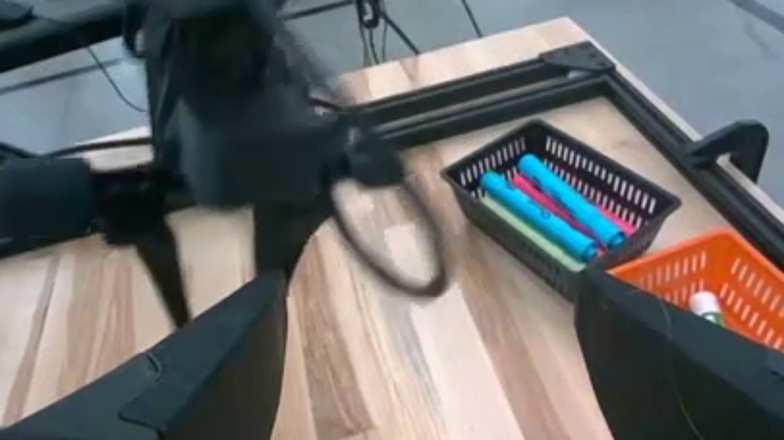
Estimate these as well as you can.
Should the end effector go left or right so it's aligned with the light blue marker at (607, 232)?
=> right
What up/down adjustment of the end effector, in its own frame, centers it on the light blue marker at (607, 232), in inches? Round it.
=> 6 down
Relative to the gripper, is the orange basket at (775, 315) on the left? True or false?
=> false
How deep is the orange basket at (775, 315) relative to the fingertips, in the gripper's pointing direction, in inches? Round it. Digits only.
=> 10
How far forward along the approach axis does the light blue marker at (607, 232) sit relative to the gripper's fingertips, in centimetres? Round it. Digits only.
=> 33
